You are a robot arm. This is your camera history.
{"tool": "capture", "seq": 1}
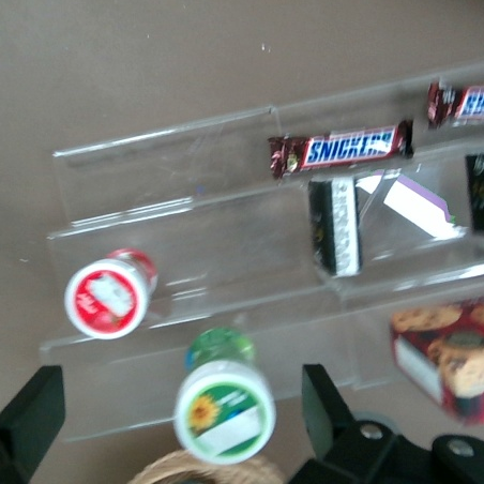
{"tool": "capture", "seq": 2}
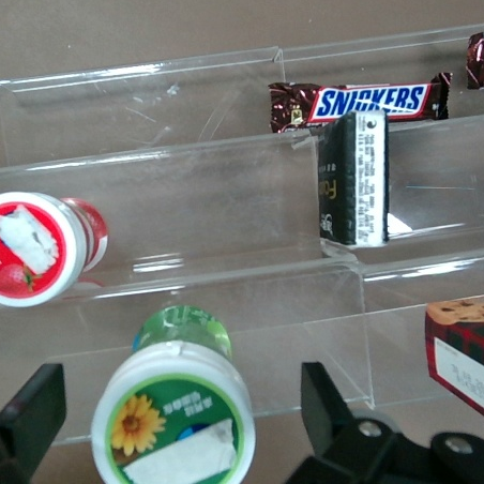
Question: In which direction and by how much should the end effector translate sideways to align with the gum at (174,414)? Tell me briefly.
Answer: Should be 0.2 centimetres left.

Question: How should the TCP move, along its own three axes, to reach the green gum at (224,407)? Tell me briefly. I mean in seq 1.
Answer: Should be 1.7 centimetres right, 5.6 centimetres down and 6.7 centimetres forward.

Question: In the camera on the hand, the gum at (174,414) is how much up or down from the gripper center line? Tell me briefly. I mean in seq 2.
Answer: About 0.5 centimetres down.

